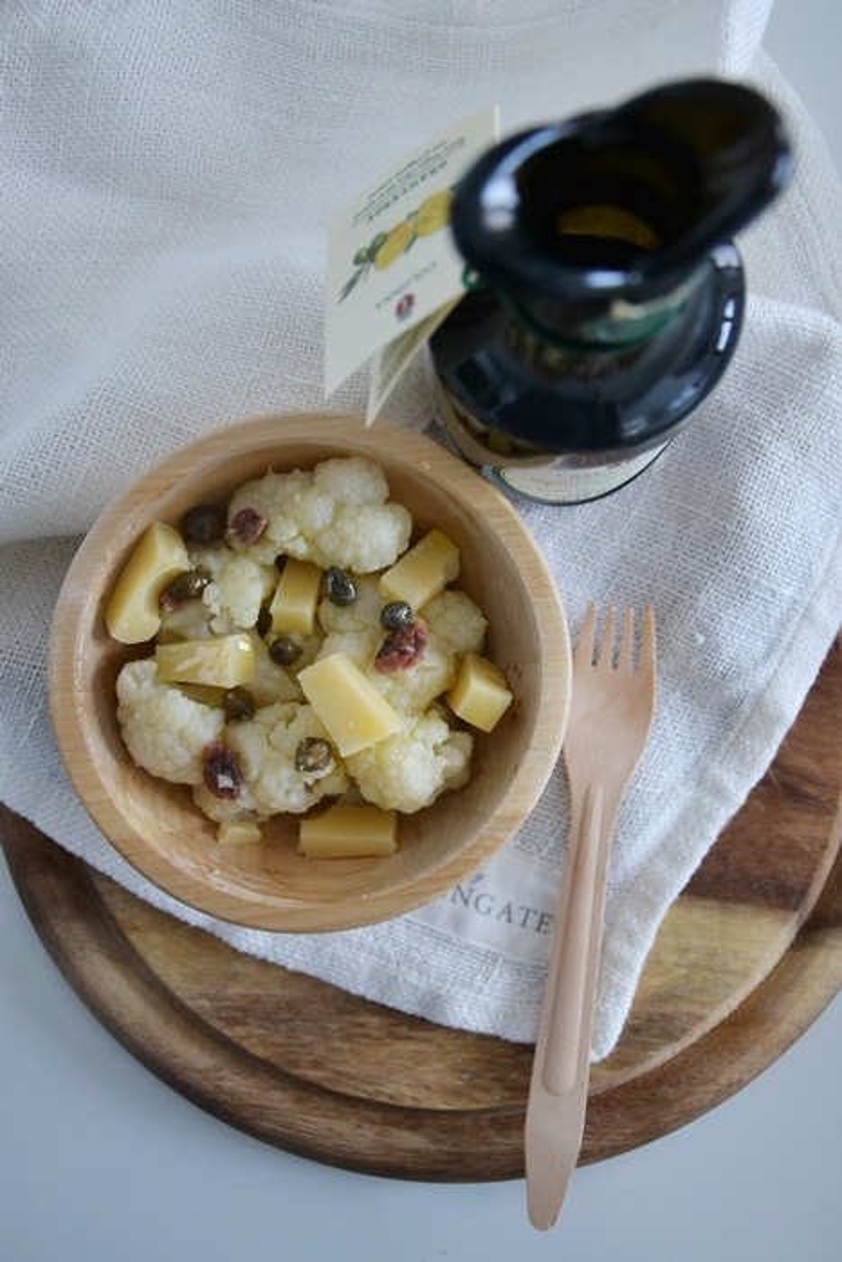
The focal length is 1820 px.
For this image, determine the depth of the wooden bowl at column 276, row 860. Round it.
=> Roughly 45 centimeters
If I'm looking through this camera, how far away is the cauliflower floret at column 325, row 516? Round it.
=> Roughly 44 centimeters
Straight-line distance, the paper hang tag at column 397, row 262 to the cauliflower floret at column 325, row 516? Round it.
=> Roughly 9 centimeters
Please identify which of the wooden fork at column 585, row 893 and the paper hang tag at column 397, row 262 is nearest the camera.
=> The paper hang tag
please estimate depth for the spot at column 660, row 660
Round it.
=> Roughly 48 centimeters
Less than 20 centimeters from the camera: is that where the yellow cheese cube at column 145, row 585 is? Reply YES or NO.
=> NO
